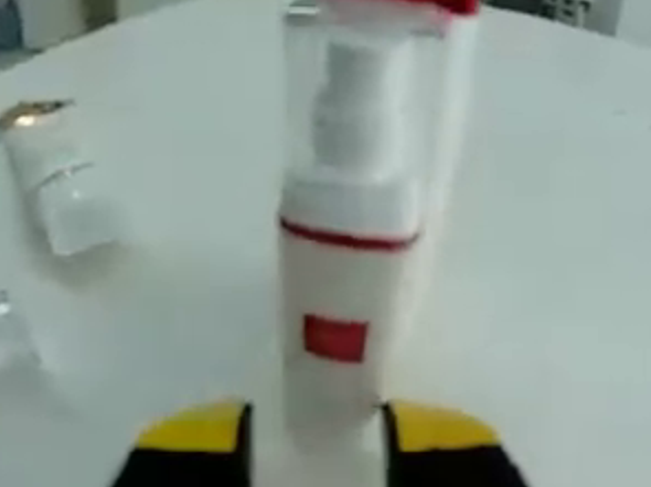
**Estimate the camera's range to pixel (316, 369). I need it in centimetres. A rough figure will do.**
Roughly 11 centimetres.

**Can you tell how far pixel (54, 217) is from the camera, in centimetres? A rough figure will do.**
It's about 19 centimetres away.

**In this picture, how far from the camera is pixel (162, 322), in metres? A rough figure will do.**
Approximately 0.18 metres.

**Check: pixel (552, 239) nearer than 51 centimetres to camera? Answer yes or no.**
yes

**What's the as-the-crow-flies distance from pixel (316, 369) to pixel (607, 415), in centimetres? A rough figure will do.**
roughly 12 centimetres

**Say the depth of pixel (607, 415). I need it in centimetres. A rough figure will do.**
About 14 centimetres from the camera.

